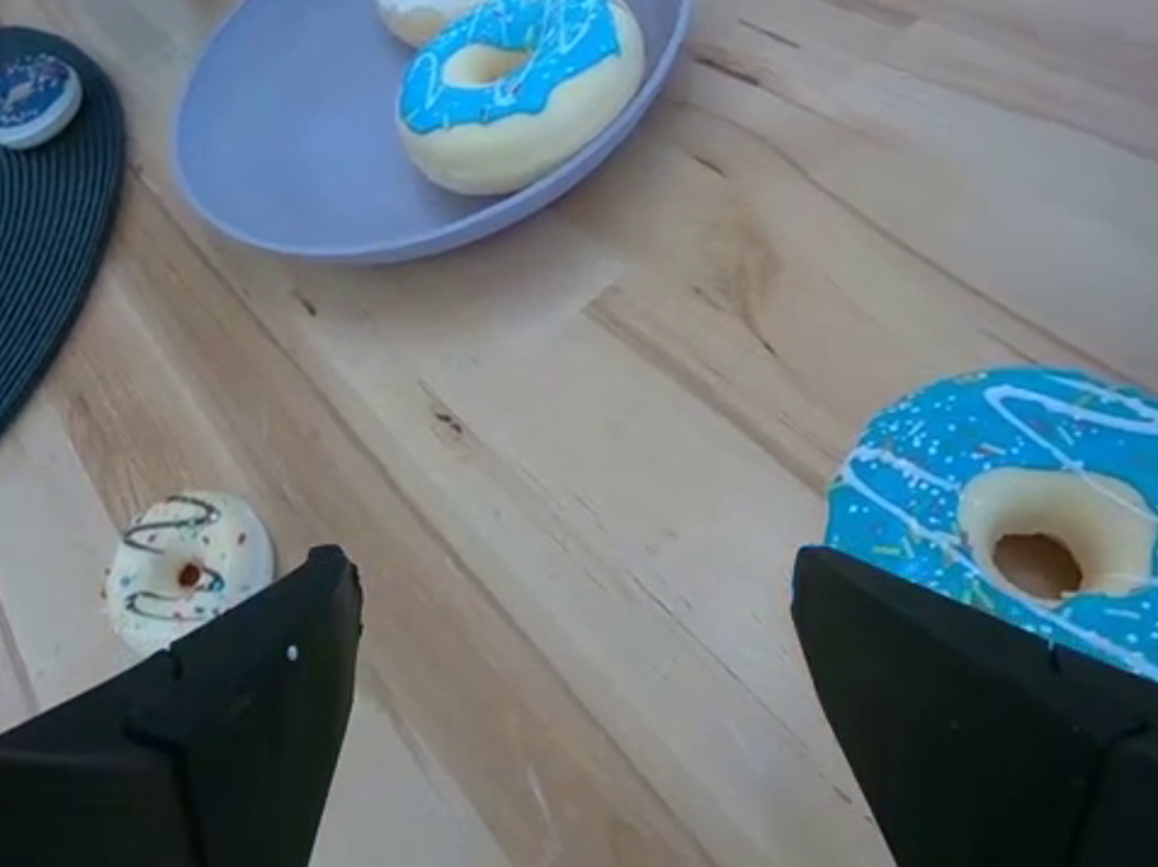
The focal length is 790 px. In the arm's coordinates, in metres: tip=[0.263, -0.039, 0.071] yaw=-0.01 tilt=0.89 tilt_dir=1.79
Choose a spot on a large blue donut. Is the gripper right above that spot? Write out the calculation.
Large blue donut: at (1040, 547)
Spot straight below the gripper: (649, 697)
Error right in the picture ~ 0.087 m
Error up in the picture ~ 0.026 m
Picture right, in the arm's axes = (cos(yaw), sin(yaw)) = (cos(-0.01), sin(-0.01)) = (1.000, -0.010)
Picture up, in the arm's axes = (-sin(yaw), cos(yaw)) = (0.010, 1.000)
Move = error right * picture right + error up * picture up = 0.087 * (1.000, -0.010) + 0.026 * (0.010, 1.000) = (0.087, 0.025) m
New position = tip + move = (0.263, -0.039) + (0.087, 0.025) = (0.350, -0.014) m
Distance to move = sqrt(0.087**2 + 0.025**2) = 0.091 m
Lined up (within 0.02 m)? 0.091 >= 0.02, so no
